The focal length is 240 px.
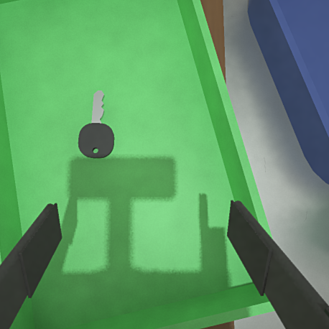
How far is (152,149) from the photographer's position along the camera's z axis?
172 millimetres

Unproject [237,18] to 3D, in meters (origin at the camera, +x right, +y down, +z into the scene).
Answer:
(0.058, -0.118, 0.200)

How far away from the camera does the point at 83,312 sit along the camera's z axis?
0.492ft

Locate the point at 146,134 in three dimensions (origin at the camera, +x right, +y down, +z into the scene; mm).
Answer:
(-14, -22, 174)

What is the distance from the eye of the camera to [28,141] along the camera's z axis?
165mm

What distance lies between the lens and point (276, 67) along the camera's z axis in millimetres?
185

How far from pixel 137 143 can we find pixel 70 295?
111 mm

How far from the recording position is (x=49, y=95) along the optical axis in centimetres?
17.2

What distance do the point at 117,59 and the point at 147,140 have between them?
0.225 ft

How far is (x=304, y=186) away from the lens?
0.595 feet

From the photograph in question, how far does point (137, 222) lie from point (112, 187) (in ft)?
0.099

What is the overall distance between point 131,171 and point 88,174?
0.031 metres

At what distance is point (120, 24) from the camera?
0.186 meters

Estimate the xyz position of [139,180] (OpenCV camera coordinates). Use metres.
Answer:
(-0.019, 0.011, 0.168)

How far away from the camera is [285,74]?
7.05 inches

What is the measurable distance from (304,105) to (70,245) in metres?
0.184

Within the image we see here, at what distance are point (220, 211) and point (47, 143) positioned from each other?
5.19 inches

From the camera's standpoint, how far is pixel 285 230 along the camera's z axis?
17.5 centimetres
